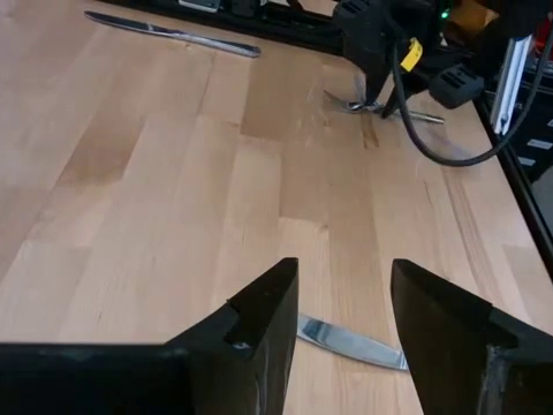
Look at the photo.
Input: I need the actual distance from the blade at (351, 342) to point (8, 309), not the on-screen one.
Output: 23.6 cm
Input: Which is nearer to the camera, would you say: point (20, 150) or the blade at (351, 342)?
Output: the blade at (351, 342)
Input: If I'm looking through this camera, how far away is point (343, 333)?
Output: 28.0 cm
